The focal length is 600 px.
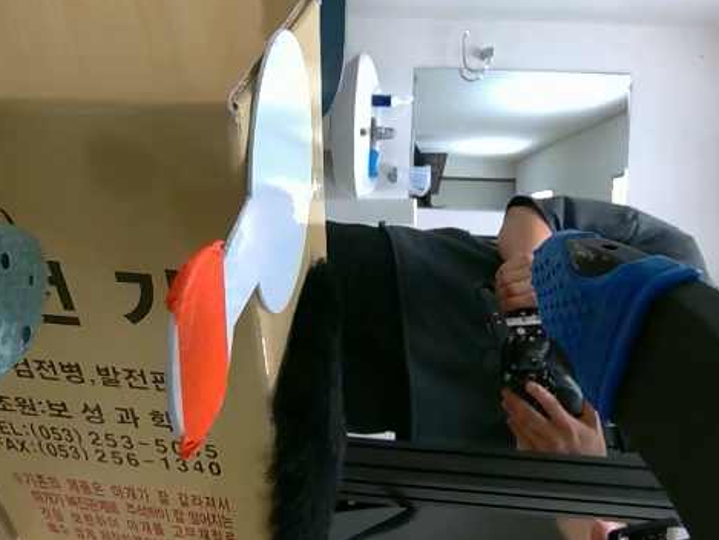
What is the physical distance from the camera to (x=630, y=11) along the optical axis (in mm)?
2323

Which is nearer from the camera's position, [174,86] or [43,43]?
[174,86]

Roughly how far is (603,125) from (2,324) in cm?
285.6

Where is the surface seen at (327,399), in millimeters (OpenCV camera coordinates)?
(-9, 36, 172)

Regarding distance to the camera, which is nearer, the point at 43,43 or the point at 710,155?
the point at 43,43

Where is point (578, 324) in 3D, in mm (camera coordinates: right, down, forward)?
(35, 9, 98)

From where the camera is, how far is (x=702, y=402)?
0.076 meters

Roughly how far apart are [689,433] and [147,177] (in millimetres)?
102

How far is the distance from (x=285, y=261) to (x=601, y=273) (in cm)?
8.0

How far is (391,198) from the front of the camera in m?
2.380

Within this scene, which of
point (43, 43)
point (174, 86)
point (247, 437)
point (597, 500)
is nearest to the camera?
point (174, 86)

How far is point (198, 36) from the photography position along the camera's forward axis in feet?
0.464

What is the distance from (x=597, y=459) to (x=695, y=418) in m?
0.830

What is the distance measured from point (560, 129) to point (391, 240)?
2.149 metres

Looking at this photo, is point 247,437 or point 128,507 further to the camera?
point 128,507

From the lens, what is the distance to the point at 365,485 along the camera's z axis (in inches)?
33.61

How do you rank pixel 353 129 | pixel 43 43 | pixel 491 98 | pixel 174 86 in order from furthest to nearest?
pixel 491 98
pixel 353 129
pixel 43 43
pixel 174 86

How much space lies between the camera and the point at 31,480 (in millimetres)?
198

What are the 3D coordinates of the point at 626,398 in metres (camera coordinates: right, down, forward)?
(0.040, 0.019, 0.093)

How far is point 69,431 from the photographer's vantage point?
0.178 metres

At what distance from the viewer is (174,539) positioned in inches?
8.05

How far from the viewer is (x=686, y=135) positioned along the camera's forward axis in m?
2.434

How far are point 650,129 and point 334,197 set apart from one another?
132.9 centimetres
